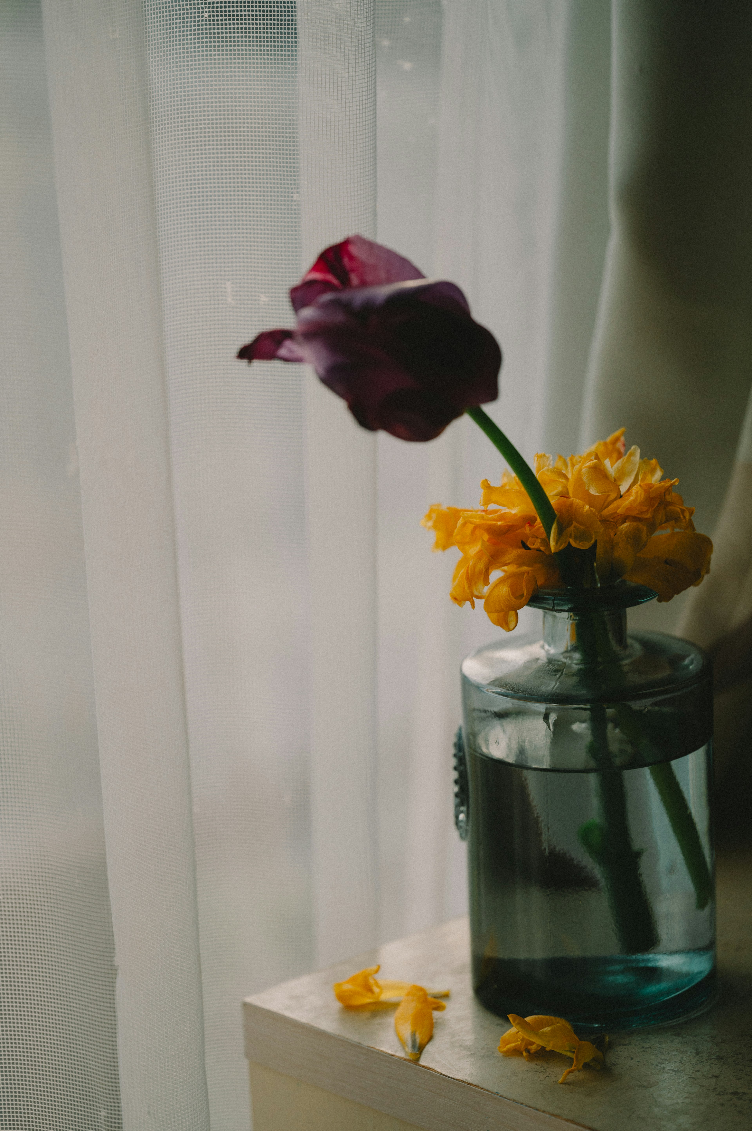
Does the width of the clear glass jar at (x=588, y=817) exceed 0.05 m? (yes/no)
yes
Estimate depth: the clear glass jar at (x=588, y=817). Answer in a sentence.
I'd say 0.499 m.
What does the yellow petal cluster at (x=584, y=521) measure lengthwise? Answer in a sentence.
It measures roughly 0.086 m.
